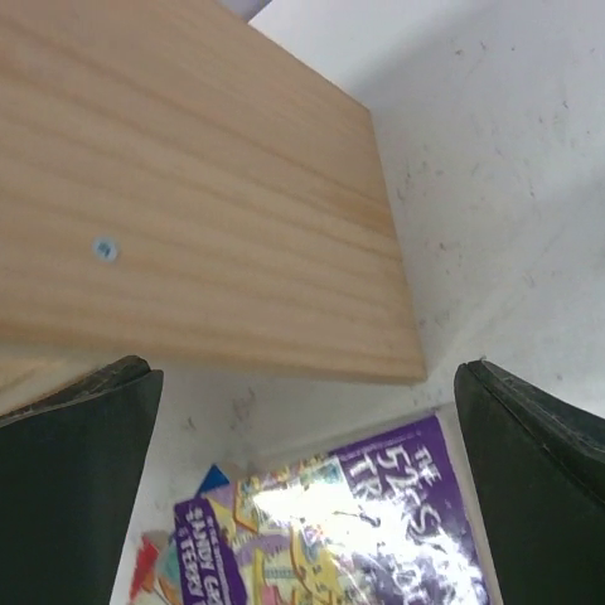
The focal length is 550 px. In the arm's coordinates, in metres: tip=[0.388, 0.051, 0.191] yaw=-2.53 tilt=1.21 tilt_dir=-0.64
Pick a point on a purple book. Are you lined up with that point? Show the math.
Purple book: pixel (340, 530)
Where the gripper would land, going straight down: (538, 394)
Gap right in the image ≈ -0.104 m
Gap up in the image ≈ -0.074 m
Image right, in the arm's axes = (cos(yaw), sin(yaw)) = (cos(-2.53), sin(-2.53)) = (-0.819, -0.574)
Image up, in the arm's axes = (-sin(yaw), cos(yaw)) = (0.574, -0.819)
Move = gap right * image right + gap up * image up = -0.104 * (-0.819, -0.574) + (-0.074) * (0.574, -0.819) = (0.043, 0.120) m
Target = tip + move = (0.388, 0.051) + (0.043, 0.120) = (0.431, 0.171) m
Distance to move = sqrt(0.043^2 + 0.120^2) = 0.127 m
Lined up (within 0.02 m)? 0.127 >= 0.02, so no
